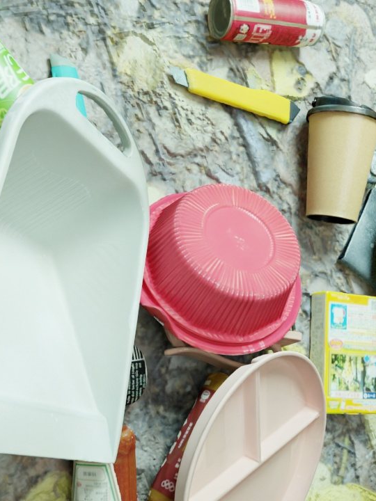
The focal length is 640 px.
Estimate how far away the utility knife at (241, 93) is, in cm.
73.0
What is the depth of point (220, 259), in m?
0.597
